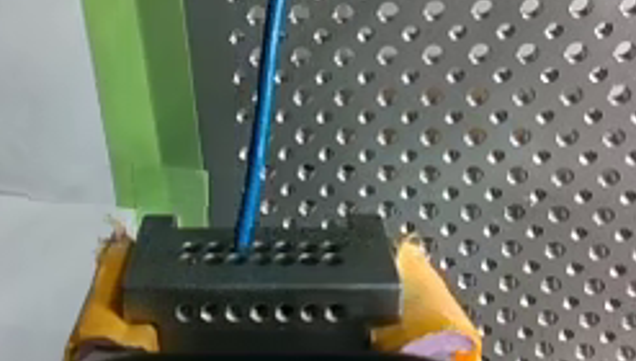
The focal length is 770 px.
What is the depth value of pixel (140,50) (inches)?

14.5 in

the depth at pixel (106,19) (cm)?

36.4 cm

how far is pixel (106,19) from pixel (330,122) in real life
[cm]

11.9 cm

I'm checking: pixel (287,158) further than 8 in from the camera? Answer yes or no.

yes

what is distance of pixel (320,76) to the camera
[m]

0.370 m

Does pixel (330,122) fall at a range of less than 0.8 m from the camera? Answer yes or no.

yes

